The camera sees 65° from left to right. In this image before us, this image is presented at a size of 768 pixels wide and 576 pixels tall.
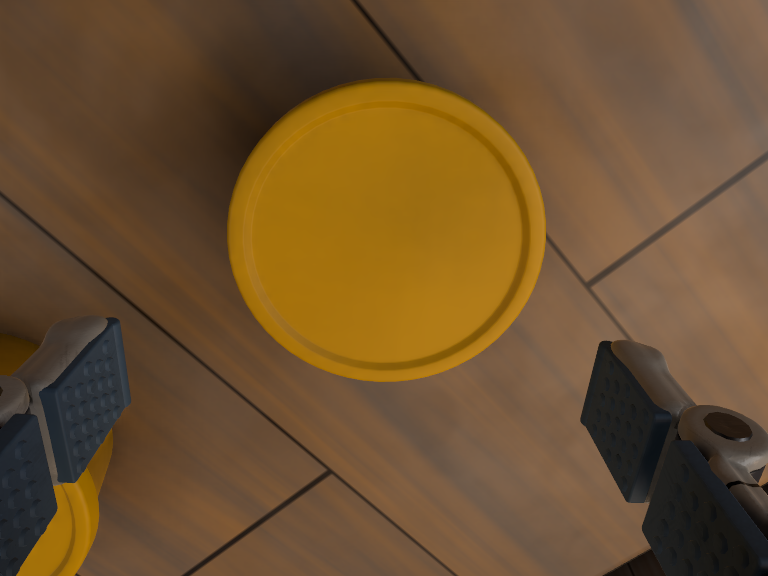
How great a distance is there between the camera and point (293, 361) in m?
0.251

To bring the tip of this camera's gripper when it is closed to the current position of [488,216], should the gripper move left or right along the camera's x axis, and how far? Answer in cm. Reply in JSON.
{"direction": "right", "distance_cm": 3.6}

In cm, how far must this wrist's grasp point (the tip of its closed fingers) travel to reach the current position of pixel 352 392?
12.2

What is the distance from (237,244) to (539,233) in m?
0.089

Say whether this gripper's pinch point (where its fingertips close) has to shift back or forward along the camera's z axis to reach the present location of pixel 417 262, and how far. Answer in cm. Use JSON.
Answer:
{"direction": "forward", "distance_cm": 4.2}

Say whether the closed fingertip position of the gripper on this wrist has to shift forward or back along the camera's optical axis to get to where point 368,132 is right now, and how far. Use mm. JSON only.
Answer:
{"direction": "forward", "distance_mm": 26}

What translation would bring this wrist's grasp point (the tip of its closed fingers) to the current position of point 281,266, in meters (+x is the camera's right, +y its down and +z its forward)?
(-0.026, -0.025, 0.042)

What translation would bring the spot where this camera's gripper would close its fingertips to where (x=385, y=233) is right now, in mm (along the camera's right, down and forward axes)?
(6, -35, 38)

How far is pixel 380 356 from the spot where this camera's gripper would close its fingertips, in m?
0.056

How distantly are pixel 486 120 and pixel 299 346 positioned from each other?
0.089 metres

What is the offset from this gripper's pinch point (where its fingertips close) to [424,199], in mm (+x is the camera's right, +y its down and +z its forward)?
(17, -44, 34)

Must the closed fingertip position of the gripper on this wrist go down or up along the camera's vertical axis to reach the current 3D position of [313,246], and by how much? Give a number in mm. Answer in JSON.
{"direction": "up", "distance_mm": 31}

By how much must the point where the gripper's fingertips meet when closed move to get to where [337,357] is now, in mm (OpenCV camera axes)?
(-10, 4, 55)

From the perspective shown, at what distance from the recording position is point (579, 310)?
0.243 metres

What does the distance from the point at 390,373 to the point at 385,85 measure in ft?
0.293

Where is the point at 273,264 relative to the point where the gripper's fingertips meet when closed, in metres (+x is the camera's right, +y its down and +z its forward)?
(-0.028, -0.026, 0.042)

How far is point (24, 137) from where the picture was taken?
0.690 feet

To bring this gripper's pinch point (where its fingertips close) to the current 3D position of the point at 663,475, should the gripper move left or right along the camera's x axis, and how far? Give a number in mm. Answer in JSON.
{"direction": "right", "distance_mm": 55}

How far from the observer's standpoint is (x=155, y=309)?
239 mm

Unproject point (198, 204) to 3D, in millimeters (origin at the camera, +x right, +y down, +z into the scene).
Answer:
(-69, -31, 222)
